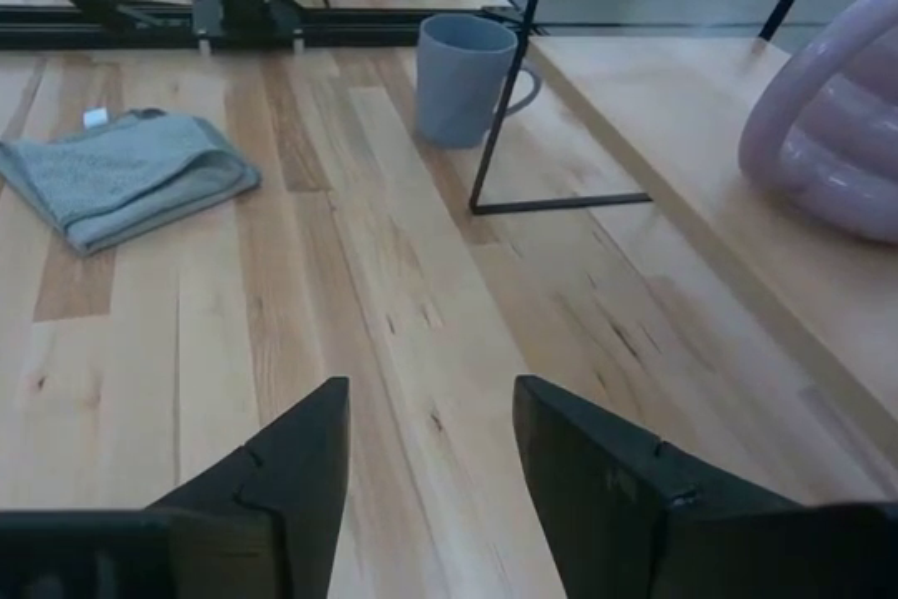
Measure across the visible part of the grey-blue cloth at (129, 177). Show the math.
Physical size ~ 16.0 cm
Edge pixels: (28, 201), (237, 152)
Apparent size = sqrt((237 - 28)**2 + (201 - 152)**2) = 215 px
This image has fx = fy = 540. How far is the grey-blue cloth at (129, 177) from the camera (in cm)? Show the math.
Depth = focal length * physical size / apparent size = 540 * 16.0 / 215 = 40.2 cm
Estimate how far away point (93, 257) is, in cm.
38.8
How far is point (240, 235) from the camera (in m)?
0.418
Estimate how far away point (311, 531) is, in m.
0.074
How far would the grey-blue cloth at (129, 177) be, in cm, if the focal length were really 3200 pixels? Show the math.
Depth = focal length * physical size / apparent size = 3200 * 16.0 / 215 = 238.1 cm
